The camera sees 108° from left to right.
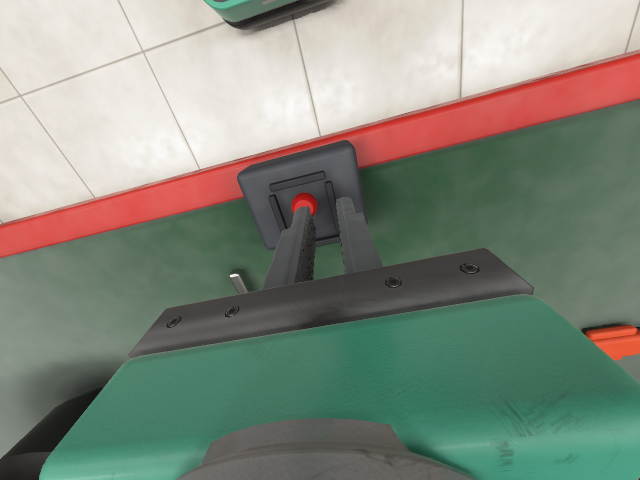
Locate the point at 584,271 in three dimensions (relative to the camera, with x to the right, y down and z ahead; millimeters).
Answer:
(401, 48, 356)

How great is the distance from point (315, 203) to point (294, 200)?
0.02 meters

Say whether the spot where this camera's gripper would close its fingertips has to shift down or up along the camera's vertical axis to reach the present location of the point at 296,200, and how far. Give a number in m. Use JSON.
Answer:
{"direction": "up", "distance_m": 0.023}

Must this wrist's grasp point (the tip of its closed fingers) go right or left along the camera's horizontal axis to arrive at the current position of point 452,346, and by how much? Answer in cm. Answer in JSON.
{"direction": "right", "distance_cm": 2.2}

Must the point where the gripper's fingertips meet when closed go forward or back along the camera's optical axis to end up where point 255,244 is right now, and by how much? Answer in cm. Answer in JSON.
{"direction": "forward", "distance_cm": 15.9}

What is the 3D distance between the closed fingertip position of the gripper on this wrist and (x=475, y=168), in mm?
222

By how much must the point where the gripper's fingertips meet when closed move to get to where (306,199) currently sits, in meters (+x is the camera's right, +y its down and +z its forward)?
(-0.019, -0.023, 0.059)

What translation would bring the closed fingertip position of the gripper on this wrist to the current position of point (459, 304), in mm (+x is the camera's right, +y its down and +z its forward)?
(28, 34, -129)

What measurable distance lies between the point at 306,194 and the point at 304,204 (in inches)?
0.45

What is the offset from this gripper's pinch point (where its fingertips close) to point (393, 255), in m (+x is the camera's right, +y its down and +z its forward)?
(0.104, 0.042, 0.163)

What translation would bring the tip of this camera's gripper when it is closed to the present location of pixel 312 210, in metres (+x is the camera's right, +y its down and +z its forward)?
(-0.013, -0.013, 0.064)

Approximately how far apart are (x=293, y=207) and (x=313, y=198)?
23 millimetres

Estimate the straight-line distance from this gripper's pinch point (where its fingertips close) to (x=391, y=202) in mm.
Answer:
156

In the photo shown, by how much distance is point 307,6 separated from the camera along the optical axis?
806 millimetres

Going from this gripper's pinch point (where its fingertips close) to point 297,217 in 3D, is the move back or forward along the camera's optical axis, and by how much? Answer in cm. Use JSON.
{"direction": "back", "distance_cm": 2.2}

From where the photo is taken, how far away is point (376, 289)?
67 millimetres

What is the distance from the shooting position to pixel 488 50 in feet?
2.95

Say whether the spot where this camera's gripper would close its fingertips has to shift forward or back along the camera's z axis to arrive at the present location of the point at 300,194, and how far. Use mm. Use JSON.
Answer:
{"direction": "forward", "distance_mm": 64}

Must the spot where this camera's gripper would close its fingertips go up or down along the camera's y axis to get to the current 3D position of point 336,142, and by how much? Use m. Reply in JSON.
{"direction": "up", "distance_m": 0.091}

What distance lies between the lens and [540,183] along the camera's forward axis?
0.29m
